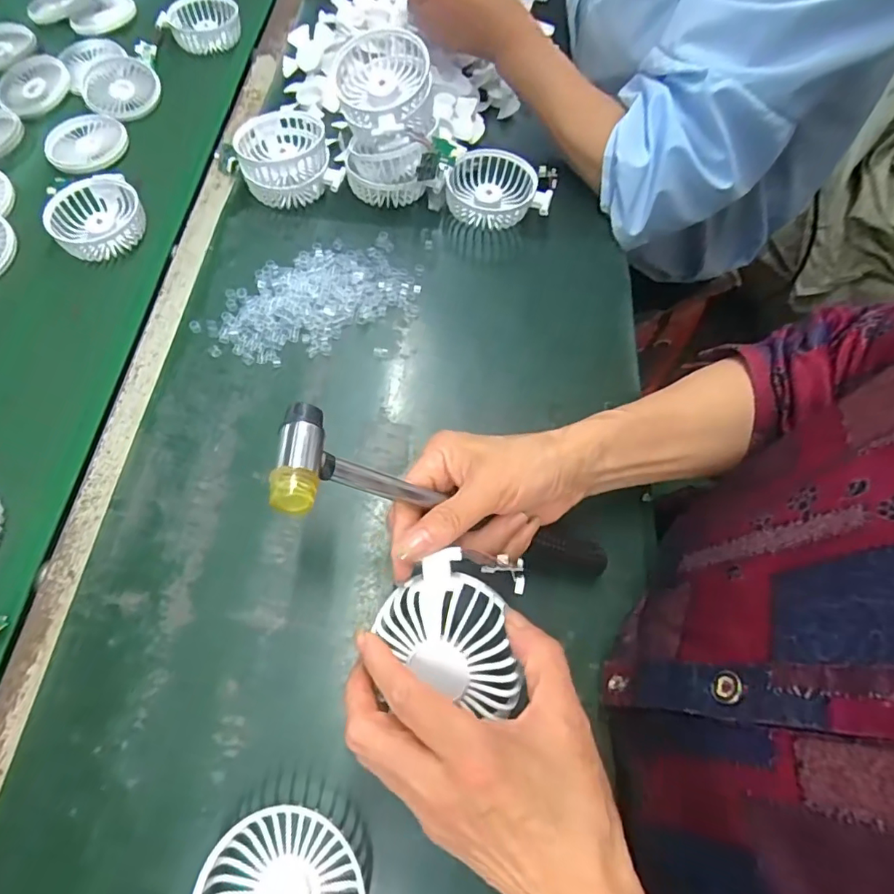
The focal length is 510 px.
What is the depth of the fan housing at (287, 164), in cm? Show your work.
Edge pixels: (283, 107), (282, 210)
Actual size ~ 10.6 cm
Size in the image = sqrt((283 - 282)**2 + (210 - 107)**2) = 103 px
Distance from the camera = focal length * actual size / size in the image = 510 * 10.6 / 103 = 52.5 cm
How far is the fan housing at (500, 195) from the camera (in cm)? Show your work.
Edge pixels: (443, 189), (555, 189)
Actual size ~ 11.5 cm
Size in the image = 555 - 443 = 112 px
Distance from the camera = focal length * actual size / size in the image = 510 * 11.5 / 112 = 52.4 cm
